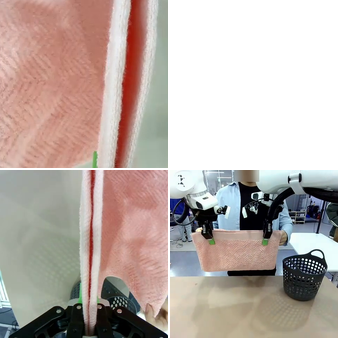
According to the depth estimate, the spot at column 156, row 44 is 440 millimetres from the camera.
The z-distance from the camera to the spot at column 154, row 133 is 476 millimetres.
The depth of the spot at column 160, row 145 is 474 millimetres.
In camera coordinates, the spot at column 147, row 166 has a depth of 495 millimetres.
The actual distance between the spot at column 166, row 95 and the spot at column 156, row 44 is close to 115 millimetres.
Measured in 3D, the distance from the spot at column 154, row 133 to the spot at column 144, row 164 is 92 millimetres.
